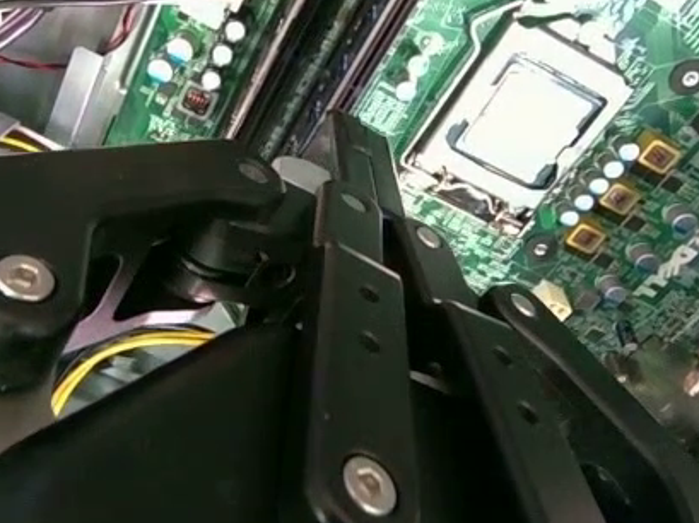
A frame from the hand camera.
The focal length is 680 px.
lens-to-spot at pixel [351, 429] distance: 6.9 centimetres
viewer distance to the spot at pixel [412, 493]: 6.7 centimetres
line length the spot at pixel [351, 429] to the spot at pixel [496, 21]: 16.6 centimetres
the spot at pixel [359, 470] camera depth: 6.5 centimetres
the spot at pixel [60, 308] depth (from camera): 7.0 centimetres
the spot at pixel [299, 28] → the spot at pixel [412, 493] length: 15.9 centimetres
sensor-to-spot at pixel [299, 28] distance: 19.6 centimetres
